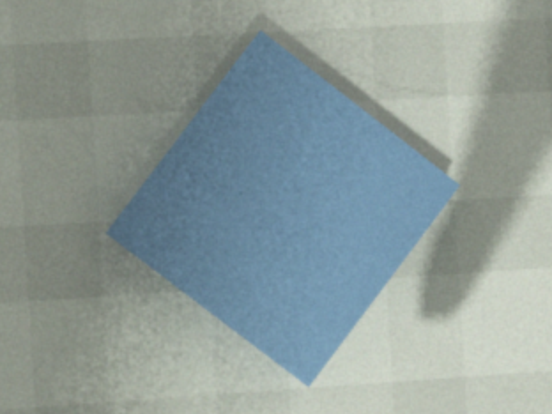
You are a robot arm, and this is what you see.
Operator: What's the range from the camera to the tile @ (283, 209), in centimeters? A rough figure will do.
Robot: 15 centimeters, roughly.
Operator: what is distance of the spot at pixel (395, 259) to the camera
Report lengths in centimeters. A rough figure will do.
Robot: 16 centimeters, roughly.
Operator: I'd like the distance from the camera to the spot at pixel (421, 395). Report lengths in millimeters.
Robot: Somewhere near 167 millimeters.
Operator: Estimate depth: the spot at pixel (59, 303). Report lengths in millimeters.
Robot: 155 millimeters, roughly.
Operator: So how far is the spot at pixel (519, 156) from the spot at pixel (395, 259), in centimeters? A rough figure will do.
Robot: Close to 4 centimeters.
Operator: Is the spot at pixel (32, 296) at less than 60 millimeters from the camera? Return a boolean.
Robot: false
